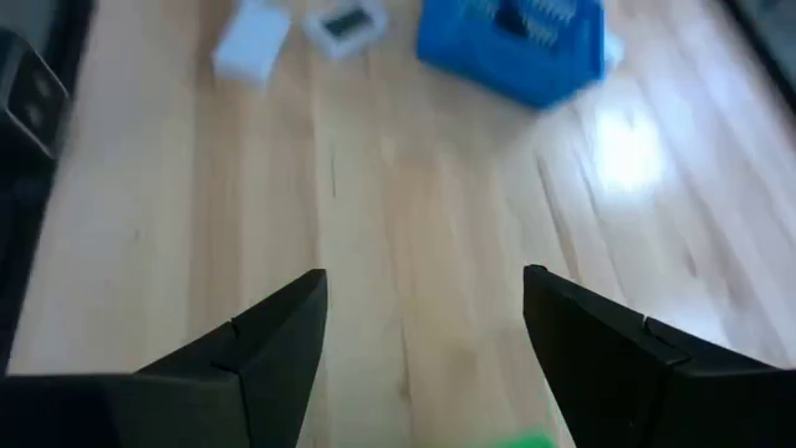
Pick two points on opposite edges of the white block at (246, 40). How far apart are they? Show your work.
Physical size ~ 3.7 cm
Endpoints: (225, 31), (278, 54)
Apparent size = sqrt((278 - 225)**2 + (54 - 31)**2) = 58 px
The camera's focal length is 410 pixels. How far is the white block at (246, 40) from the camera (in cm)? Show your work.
Distance from the camera = focal length * physical size / apparent size = 410 * 3.7 / 58 = 26.2 cm
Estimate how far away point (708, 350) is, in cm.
6.2
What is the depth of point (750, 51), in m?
0.532
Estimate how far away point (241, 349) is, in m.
0.065
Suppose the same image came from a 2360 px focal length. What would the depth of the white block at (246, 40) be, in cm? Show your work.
Distance from the camera = focal length * physical size / apparent size = 2360 * 3.7 / 58 = 150.6 cm
